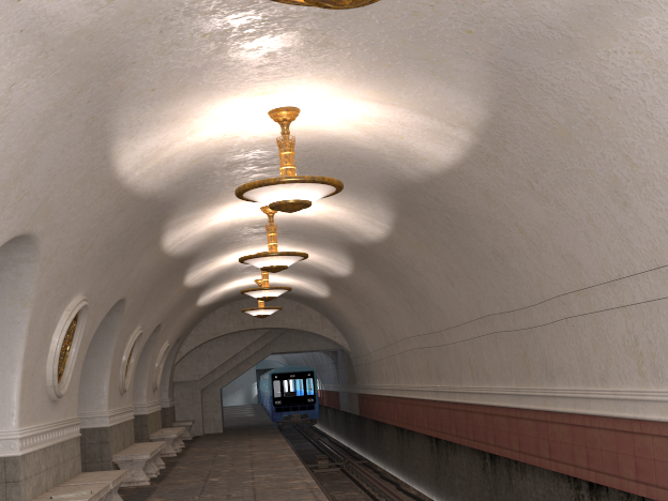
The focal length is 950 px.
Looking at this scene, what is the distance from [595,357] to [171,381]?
20141 mm

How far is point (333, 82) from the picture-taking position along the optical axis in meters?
8.14

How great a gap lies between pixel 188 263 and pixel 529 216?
27.4 feet

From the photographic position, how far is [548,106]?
7111 millimetres

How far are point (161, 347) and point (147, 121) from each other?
14703 millimetres

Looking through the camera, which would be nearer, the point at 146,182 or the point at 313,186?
the point at 313,186

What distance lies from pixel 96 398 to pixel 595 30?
36.4 ft

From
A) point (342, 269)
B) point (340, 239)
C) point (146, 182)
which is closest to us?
point (146, 182)

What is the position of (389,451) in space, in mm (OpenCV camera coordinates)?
(1383, 5035, 23618)

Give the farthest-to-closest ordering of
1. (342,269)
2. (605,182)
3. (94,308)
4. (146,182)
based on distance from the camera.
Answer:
(342,269), (94,308), (146,182), (605,182)

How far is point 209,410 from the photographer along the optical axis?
97.4ft

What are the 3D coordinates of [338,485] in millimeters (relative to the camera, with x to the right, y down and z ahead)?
(119, 5755, 22978)

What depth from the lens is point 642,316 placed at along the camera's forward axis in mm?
7909

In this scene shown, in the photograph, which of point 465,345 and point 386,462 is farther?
point 386,462

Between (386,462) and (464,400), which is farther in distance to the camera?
(386,462)

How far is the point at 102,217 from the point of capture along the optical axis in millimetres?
9434

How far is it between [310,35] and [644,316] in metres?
3.54

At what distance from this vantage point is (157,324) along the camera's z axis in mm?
19233

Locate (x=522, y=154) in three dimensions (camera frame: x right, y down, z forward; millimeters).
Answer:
(1599, -807, 8165)

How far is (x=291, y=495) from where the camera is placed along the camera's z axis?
40.5 feet

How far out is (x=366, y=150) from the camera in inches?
400

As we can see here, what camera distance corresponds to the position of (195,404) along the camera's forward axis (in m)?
28.9

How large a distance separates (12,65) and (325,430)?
38.1m
